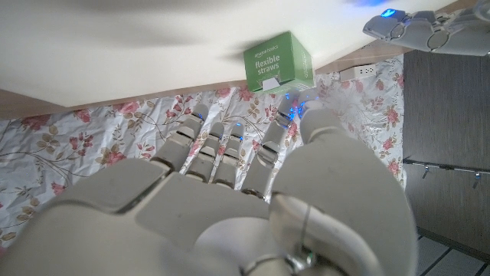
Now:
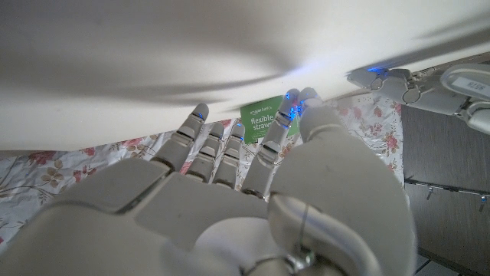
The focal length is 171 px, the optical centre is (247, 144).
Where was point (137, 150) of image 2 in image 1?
[134, 118]
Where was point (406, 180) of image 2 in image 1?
[403, 160]
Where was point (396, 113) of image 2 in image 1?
[398, 86]
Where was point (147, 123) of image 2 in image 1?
[145, 63]
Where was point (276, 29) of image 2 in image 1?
out of view
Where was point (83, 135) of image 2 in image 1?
[75, 72]
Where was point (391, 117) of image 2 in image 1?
[393, 90]
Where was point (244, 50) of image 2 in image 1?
out of view
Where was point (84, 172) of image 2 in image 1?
[81, 139]
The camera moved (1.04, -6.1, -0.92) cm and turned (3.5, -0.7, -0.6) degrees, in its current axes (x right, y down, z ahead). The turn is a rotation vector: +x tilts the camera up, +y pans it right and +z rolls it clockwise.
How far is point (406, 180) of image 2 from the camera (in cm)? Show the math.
Match in image 1: (403, 160)
Lens distortion: small
With the camera's turn undone = (403, 160) rotated by (-3.5, 0.7, 0.6) degrees = (408, 173)
Disparity in y = 173 - 180 = -7 px, too small to triangulate
Depth ≈ 175.6 cm
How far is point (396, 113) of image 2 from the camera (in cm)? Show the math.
Match in image 1: (398, 86)
Lens distortion: small, but non-square pixels can throw off triangulation
Depth ≈ 84.1 cm
